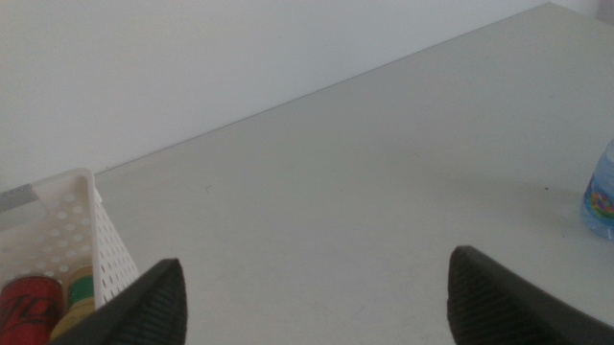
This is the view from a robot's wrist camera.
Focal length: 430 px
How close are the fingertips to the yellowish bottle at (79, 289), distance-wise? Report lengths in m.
It's 0.376 m.
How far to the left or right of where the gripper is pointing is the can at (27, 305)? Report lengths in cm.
Should be 25.6 cm left.
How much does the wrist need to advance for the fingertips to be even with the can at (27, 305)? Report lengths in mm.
223 mm.
